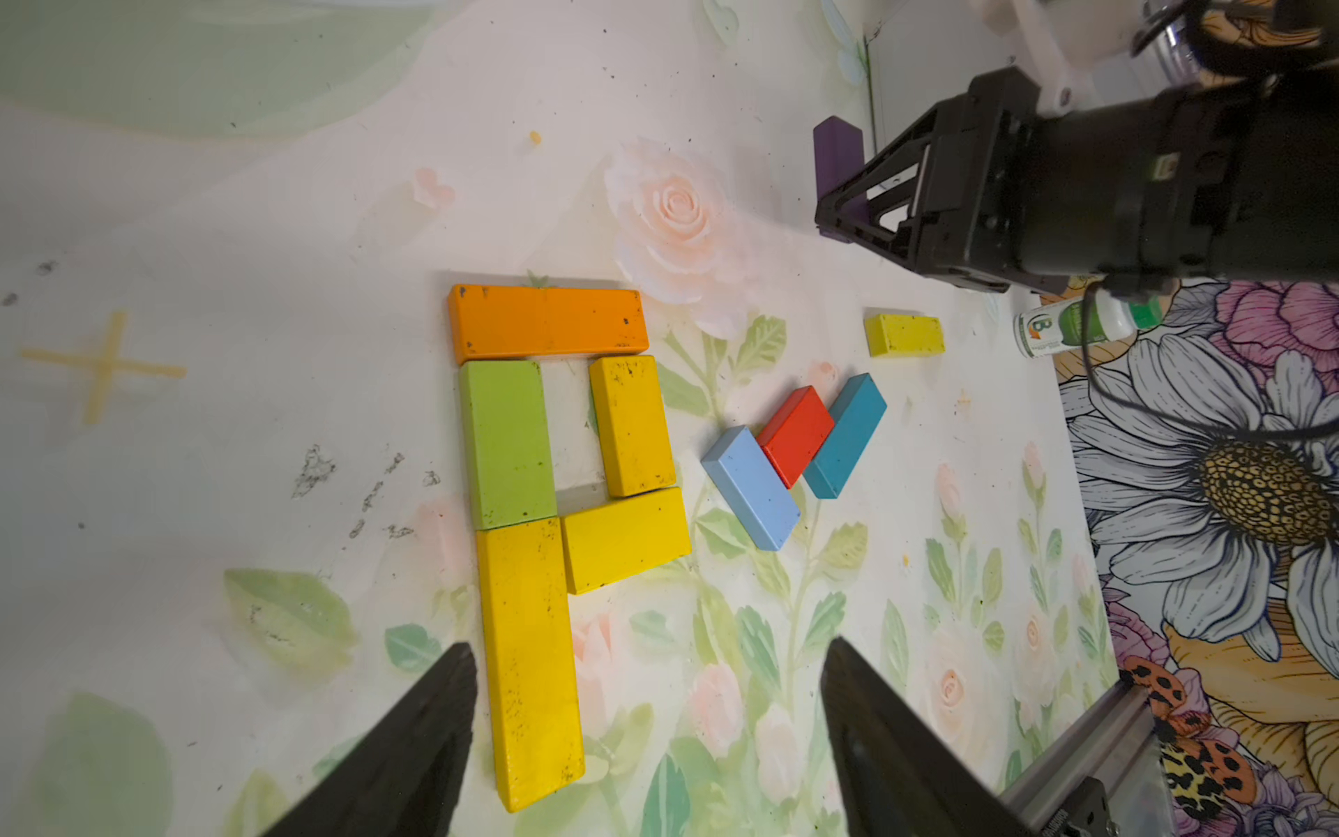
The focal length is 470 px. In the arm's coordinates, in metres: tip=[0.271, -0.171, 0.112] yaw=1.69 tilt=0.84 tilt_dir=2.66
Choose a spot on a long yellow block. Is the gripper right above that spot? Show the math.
Long yellow block: pixel (531, 660)
Going straight down, the gripper lands at: (519, 597)
Gap right in the image: about 0.005 m
Gap up in the image: about -0.022 m
Image right, in the arm's axes = (cos(yaw), sin(yaw)) = (cos(1.69), sin(1.69)) = (-0.119, 0.993)
Image up, in the arm's axes = (-sin(yaw), cos(yaw)) = (-0.993, -0.119)
Move = gap right * image right + gap up * image up = 0.005 * (-0.119, 0.993) + (-0.022) * (-0.993, -0.119) = (0.021, 0.008) m
Goal = tip + move = (0.271, -0.171) + (0.021, 0.008) = (0.292, -0.163) m
Distance to move = sqrt(0.021^2 + 0.008^2) = 0.022 m
Lined up (within 0.02 m)? 0.022 >= 0.02, so no
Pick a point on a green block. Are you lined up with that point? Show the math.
Green block: pixel (508, 443)
Going straight down, the gripper lands at: (519, 597)
Gap right in the image: about -0.007 m
Gap up in the image: about 0.053 m
Image right, in the arm's axes = (cos(yaw), sin(yaw)) = (cos(1.69), sin(1.69)) = (-0.119, 0.993)
Image up, in the arm's axes = (-sin(yaw), cos(yaw)) = (-0.993, -0.119)
Move = gap right * image right + gap up * image up = -0.007 * (-0.119, 0.993) + 0.053 * (-0.993, -0.119) = (-0.052, -0.013) m
Goal = tip + move = (0.271, -0.171) + (-0.052, -0.013) = (0.219, -0.184) m
Distance to move = sqrt((-0.052)^2 + (-0.013)^2) = 0.054 m
Lined up (within 0.02 m)? 0.054 >= 0.02, so no
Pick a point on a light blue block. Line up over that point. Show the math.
Light blue block: pixel (750, 487)
Going straight down, the gripper lands at: (519, 597)
Gap right in the image: about 0.120 m
Gap up in the image: about 0.039 m
Image right, in the arm's axes = (cos(yaw), sin(yaw)) = (cos(1.69), sin(1.69)) = (-0.119, 0.993)
Image up, in the arm's axes = (-sin(yaw), cos(yaw)) = (-0.993, -0.119)
Move = gap right * image right + gap up * image up = 0.120 * (-0.119, 0.993) + 0.039 * (-0.993, -0.119) = (-0.053, 0.115) m
Goal = tip + move = (0.271, -0.171) + (-0.053, 0.115) = (0.218, -0.056) m
Distance to move = sqrt((-0.053)^2 + 0.115^2) = 0.127 m
Lined up before moving (within 0.02 m)? 0.127 >= 0.02, so no
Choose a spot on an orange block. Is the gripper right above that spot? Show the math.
Orange block: pixel (548, 321)
Going straight down, the gripper lands at: (519, 597)
Gap right in the image: about 0.008 m
Gap up in the image: about 0.103 m
Image right, in the arm's axes = (cos(yaw), sin(yaw)) = (cos(1.69), sin(1.69)) = (-0.119, 0.993)
Image up, in the arm's axes = (-sin(yaw), cos(yaw)) = (-0.993, -0.119)
Move = gap right * image right + gap up * image up = 0.008 * (-0.119, 0.993) + 0.103 * (-0.993, -0.119) = (-0.103, -0.004) m
Goal = tip + move = (0.271, -0.171) + (-0.103, -0.004) = (0.168, -0.175) m
Distance to move = sqrt((-0.103)^2 + (-0.004)^2) = 0.103 m
Lined up (within 0.02 m)? 0.103 >= 0.02, so no
